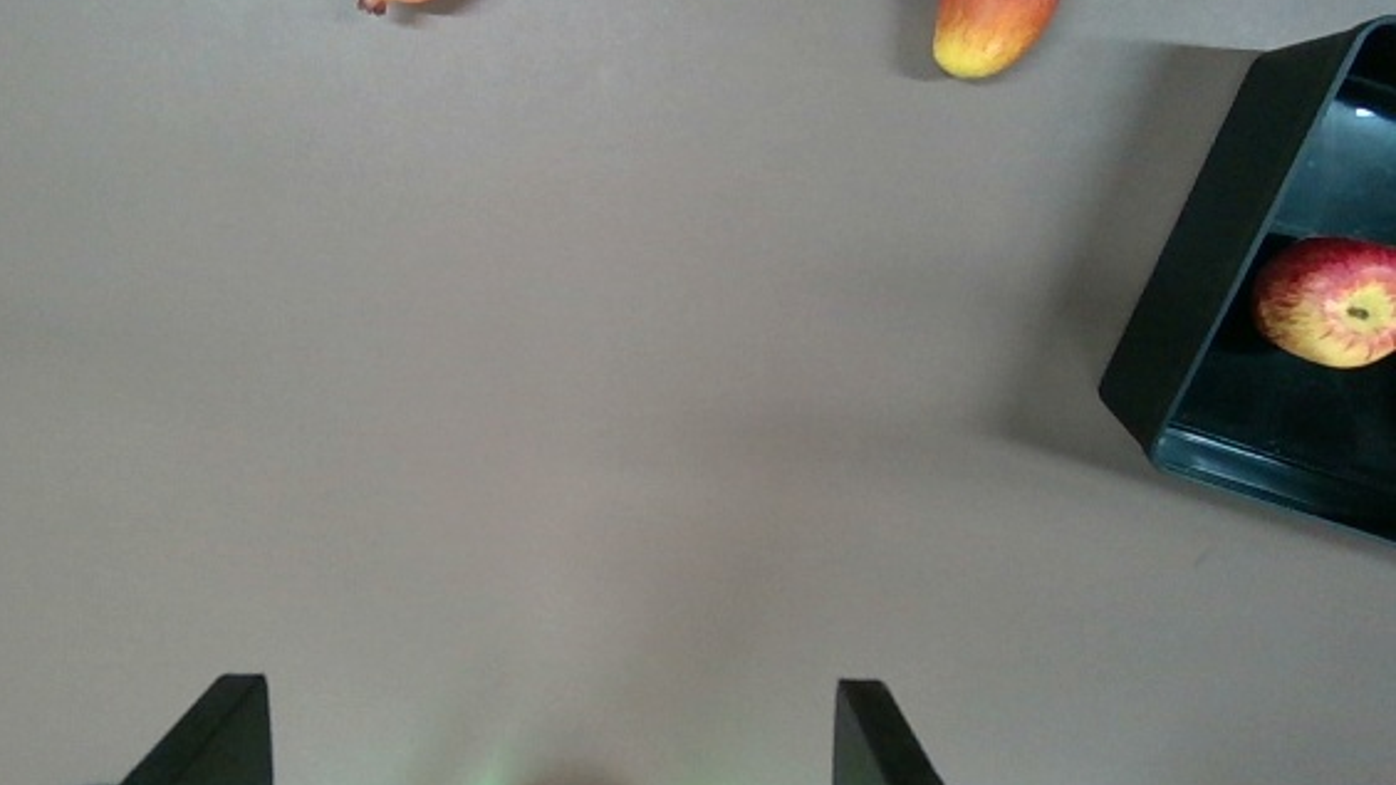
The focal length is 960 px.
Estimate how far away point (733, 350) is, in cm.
62.0
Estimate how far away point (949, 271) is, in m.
0.594
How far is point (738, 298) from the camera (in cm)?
61.1
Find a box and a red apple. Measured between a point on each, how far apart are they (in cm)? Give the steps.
Box: pixel (1228, 412), depth ≈ 60.1 cm
Red apple: pixel (1327, 293), depth ≈ 51.5 cm
Difference in the image plane ≈ 6.8 cm
Depth difference = 60.1 - 51.5 = 8.6 cm
Total distance = sqrt(difference in the image plane^2 + depth difference^2) = sqrt(6.8^2 + 8.6^2) = 11.0 cm
